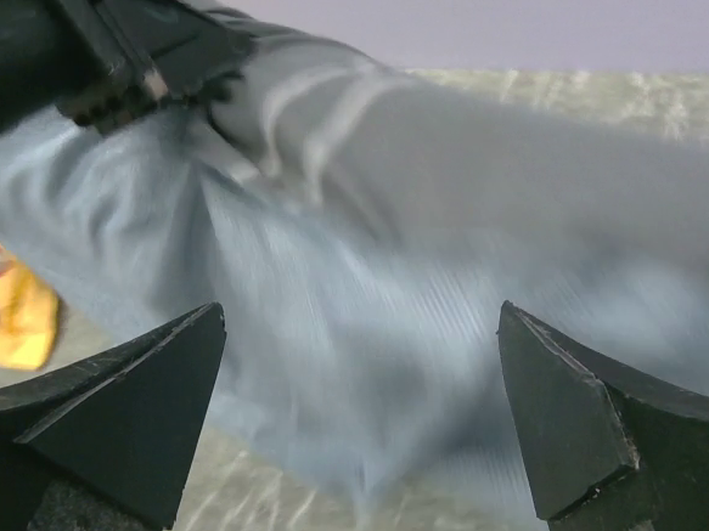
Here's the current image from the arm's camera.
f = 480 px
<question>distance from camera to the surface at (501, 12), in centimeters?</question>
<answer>58.8</answer>
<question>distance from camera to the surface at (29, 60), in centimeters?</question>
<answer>19.3</answer>
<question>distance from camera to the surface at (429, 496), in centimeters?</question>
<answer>42.1</answer>
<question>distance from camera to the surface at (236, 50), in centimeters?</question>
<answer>27.6</answer>
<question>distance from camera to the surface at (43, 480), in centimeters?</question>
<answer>7.3</answer>
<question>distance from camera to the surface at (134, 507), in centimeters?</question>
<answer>9.9</answer>
